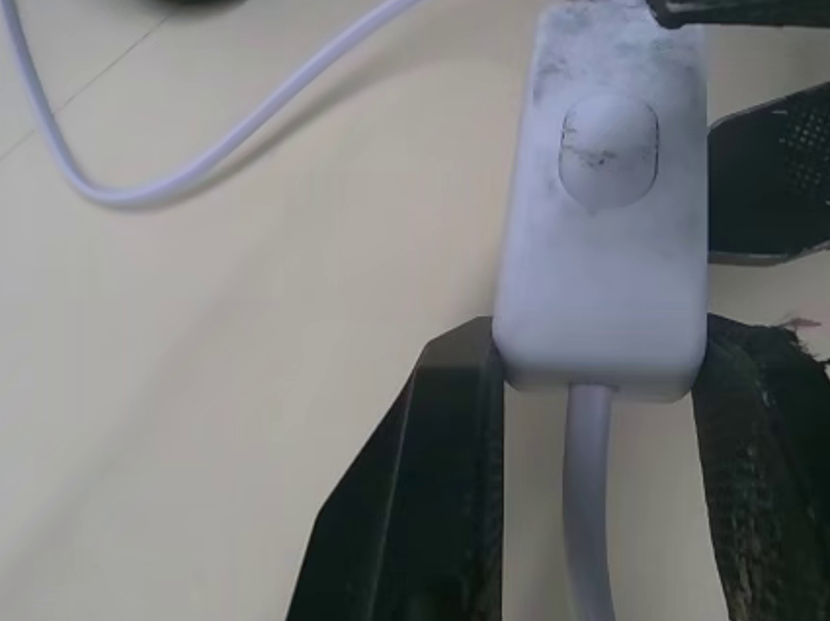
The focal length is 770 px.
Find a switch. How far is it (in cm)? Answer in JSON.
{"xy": [604, 219], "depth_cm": 9.3}
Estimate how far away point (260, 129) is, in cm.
22.3
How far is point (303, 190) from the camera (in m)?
0.215
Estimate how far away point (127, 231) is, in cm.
20.7
